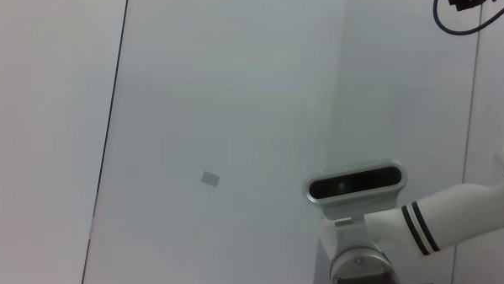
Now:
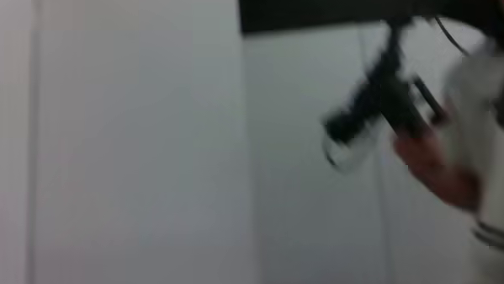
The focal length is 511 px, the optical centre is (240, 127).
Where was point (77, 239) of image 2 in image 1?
[147, 37]
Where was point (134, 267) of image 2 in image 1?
[196, 77]
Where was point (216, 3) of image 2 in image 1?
out of view
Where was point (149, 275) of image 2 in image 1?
[209, 89]
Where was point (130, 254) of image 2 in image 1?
[195, 64]
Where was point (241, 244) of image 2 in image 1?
[305, 82]
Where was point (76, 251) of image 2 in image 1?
[144, 48]
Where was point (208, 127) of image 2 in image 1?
out of view
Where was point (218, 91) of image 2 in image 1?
out of view
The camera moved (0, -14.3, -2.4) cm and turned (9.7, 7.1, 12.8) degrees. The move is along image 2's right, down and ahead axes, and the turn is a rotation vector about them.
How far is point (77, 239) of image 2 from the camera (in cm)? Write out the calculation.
Match in image 1: (147, 37)
Lens distortion: small
With the camera's turn undone = (147, 37) rotated by (-9.7, -7.1, -12.8) degrees = (73, 153)
Parallax in y = 153 - 239 = -86 px
Pixels from centre = 153 - 127 = 26 px
Depth = (focal length * move down - pixels from centre * move ahead) / parallax = (511 * (-14.3) - 26 * (-2.4)) / (-86) = (-7307.3 - (-62.4)) / (-86) = -7244.9 / (-86) = 84.2 cm
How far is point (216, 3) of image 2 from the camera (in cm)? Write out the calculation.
Match in image 1: out of view, so can't triangulate
Depth by eye ~ 98.1 cm
